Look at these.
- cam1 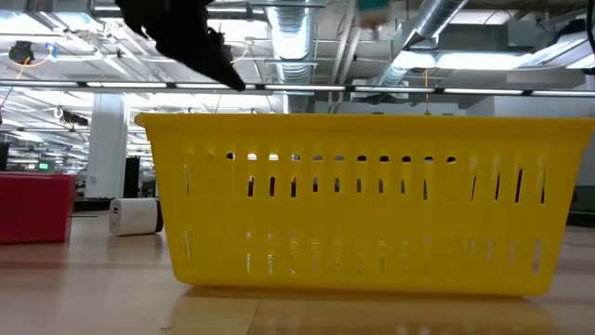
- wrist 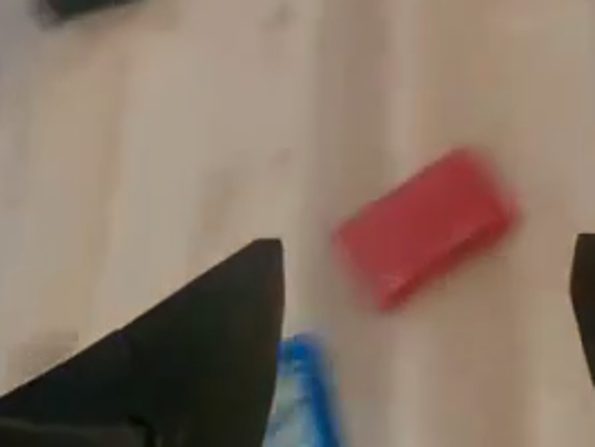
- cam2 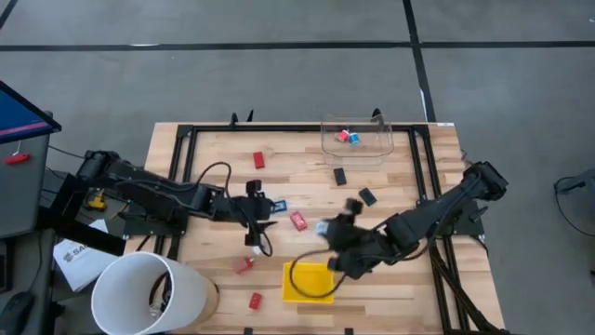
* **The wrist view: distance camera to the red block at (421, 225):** 27 centimetres.
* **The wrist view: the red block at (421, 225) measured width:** 4 centimetres.
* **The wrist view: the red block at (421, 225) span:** 7 centimetres.
